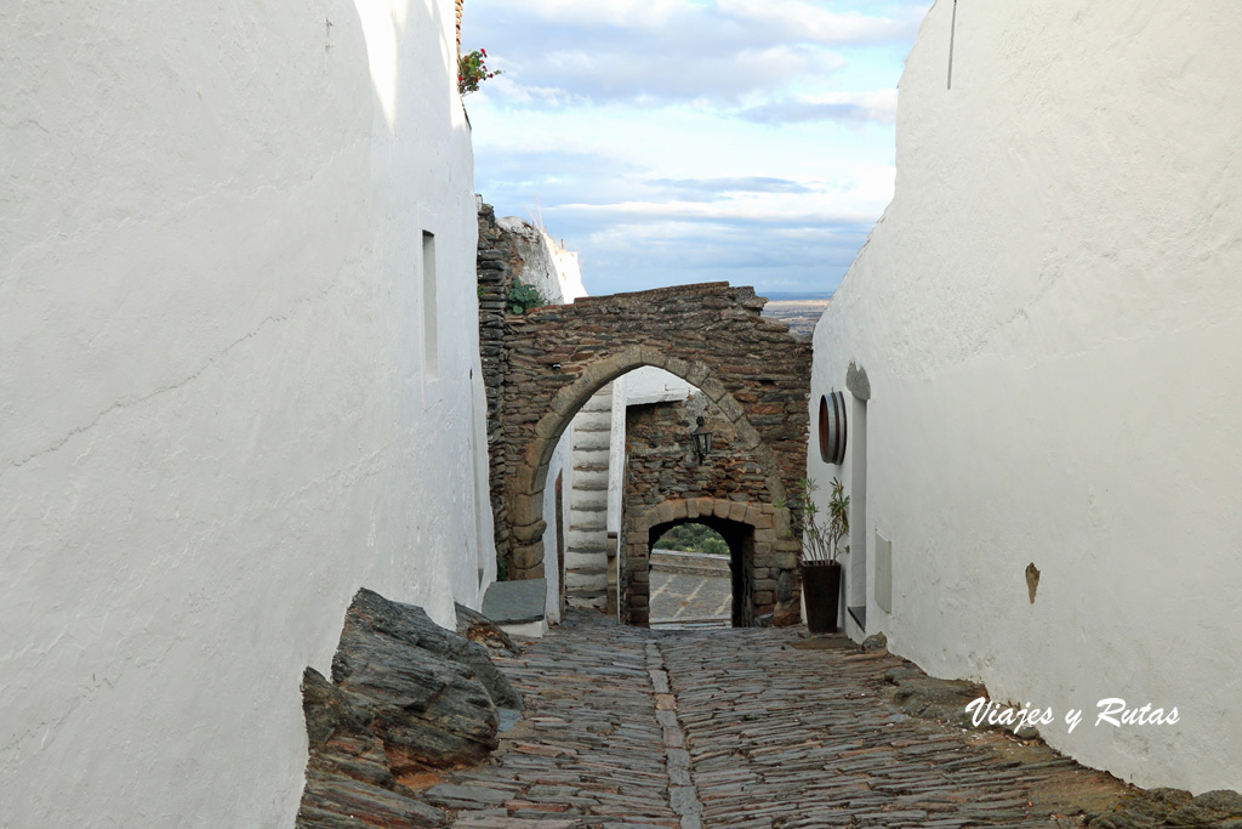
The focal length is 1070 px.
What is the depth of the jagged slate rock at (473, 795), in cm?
390.8
